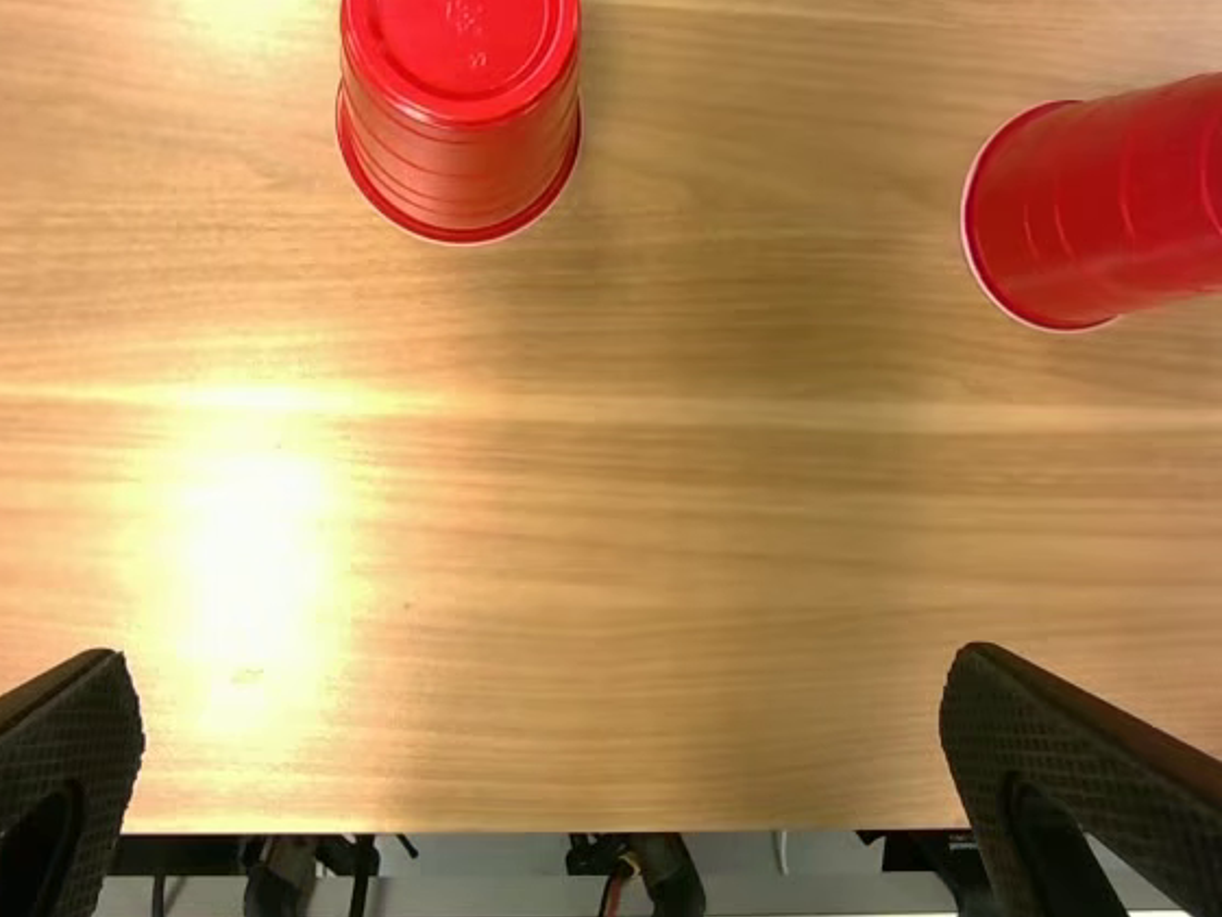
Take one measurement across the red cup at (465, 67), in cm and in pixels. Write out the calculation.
Physical span ≈ 6.4 cm
Endpoints: (343, 67), (578, 67)
Span in the image = 578 - 343 = 235 px
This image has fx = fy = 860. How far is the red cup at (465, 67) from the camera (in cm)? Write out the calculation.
Distance = focal length × physical span / span in the image = 860 × 6.4 / 235 = 23.4 cm
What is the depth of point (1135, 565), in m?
0.373
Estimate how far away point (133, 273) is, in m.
0.326
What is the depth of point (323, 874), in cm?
37.6
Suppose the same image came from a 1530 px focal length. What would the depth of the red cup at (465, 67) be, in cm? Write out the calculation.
Distance = focal length × physical span / span in the image = 1530 × 6.4 / 235 = 41.7 cm
